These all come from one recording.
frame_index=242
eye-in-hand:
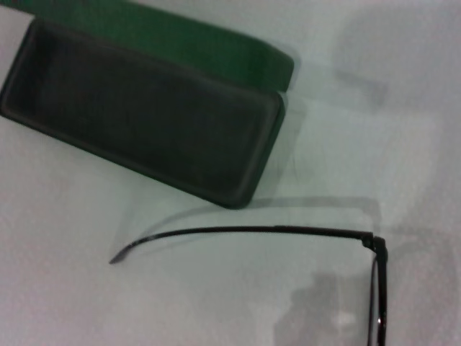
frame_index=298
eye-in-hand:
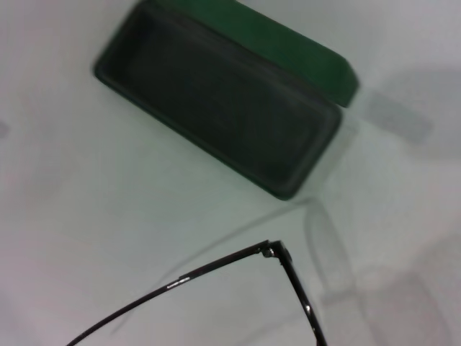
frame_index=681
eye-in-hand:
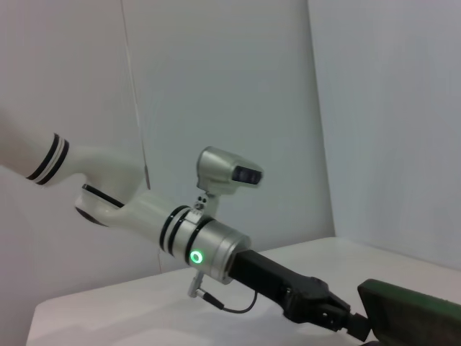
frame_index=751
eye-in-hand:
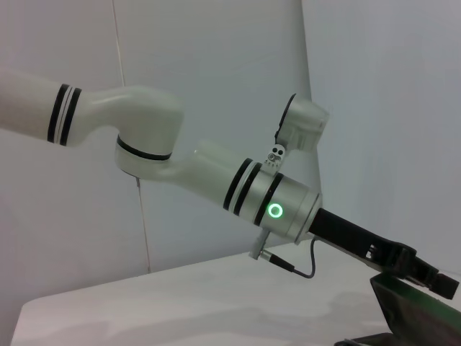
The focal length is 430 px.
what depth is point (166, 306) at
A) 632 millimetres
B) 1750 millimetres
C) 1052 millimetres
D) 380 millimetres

A

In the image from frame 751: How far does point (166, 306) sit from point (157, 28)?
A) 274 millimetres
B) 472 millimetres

B

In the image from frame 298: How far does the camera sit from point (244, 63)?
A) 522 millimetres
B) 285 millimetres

B

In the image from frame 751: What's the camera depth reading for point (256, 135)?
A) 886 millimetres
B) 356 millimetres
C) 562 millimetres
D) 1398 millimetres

A

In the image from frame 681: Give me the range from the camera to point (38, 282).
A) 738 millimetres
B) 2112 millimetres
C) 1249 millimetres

A

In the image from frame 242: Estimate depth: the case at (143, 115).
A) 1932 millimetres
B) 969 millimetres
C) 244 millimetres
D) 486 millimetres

C

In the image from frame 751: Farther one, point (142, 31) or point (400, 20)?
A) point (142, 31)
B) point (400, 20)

A

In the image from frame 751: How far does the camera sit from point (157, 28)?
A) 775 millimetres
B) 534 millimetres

A

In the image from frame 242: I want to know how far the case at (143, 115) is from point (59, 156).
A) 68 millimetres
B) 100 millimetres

A

